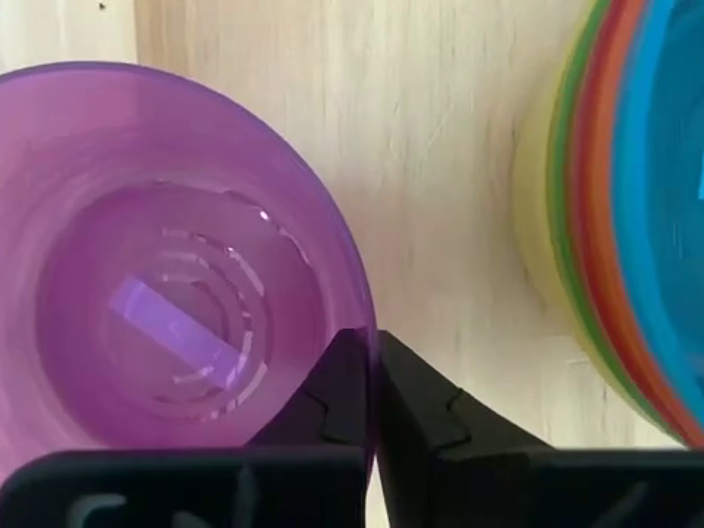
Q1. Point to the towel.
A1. Not in frame

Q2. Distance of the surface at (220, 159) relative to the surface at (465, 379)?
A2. 8.9cm

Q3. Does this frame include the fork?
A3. Nope

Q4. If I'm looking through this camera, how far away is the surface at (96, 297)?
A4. 12.4cm

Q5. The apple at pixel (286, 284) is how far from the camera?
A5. Not in the image

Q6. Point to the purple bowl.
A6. (113, 294)

